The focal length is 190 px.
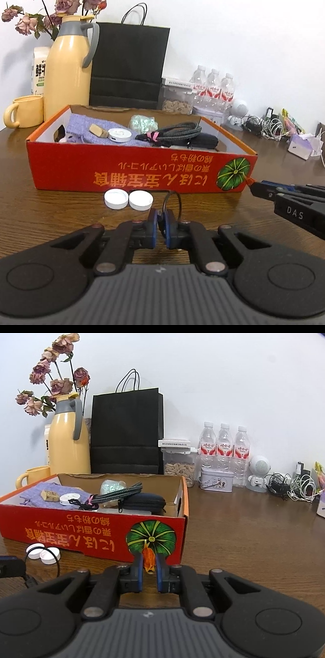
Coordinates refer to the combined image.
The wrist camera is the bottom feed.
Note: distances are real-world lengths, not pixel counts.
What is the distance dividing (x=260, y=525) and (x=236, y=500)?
0.158 meters

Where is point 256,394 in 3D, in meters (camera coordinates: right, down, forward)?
(0.368, -0.399, 0.582)

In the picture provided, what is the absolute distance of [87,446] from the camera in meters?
0.550

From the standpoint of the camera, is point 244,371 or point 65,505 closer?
point 65,505

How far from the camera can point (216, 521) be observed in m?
0.362

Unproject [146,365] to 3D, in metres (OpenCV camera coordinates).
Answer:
(-0.053, -0.524, 0.612)

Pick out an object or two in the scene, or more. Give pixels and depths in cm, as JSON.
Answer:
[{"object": "small orange scrap", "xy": [148, 558], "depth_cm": 13.9}]

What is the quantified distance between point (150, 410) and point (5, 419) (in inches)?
37.34

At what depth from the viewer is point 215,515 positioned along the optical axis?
1.283 feet

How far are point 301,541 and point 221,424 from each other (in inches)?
19.44

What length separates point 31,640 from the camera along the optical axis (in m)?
0.029

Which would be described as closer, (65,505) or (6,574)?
(6,574)

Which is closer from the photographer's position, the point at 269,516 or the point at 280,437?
the point at 269,516

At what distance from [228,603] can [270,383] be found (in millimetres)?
812

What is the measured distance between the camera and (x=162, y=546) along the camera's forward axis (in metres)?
0.213

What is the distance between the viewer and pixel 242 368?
55.5 cm

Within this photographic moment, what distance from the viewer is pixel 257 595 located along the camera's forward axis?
2.31 inches

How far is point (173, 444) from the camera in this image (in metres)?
0.544
